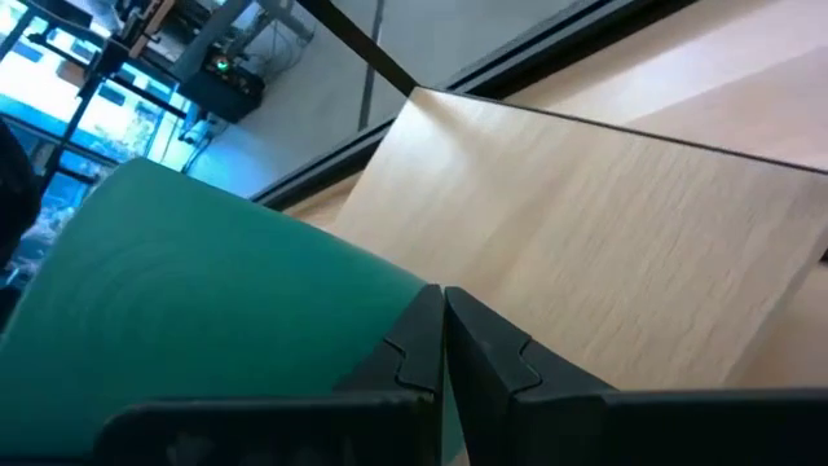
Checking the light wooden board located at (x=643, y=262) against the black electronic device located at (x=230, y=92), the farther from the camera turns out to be the black electronic device.
